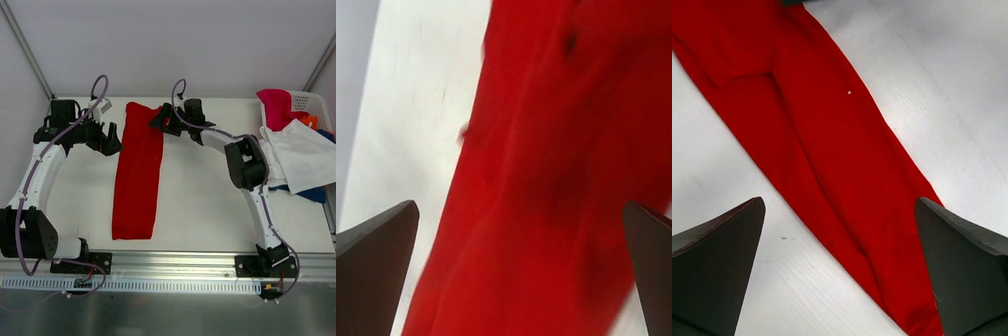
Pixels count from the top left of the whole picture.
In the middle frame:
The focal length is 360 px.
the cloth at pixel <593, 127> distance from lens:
17 cm
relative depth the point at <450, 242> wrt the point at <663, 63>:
15 cm
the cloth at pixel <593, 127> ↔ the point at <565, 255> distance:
7 cm
